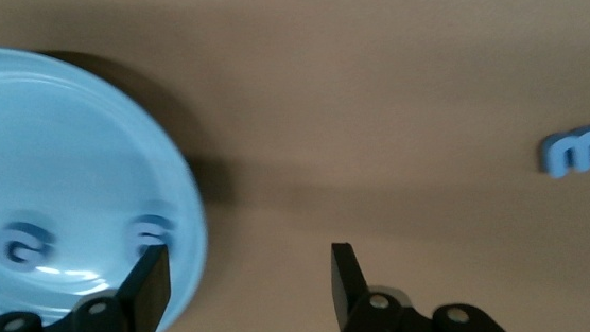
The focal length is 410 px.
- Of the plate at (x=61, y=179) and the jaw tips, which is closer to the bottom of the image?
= the jaw tips
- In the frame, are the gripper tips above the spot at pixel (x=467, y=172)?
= no
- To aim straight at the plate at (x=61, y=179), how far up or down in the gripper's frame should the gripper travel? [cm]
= up 1.1
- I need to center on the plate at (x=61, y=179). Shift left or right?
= left
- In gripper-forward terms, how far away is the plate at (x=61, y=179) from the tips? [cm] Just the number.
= 7.5
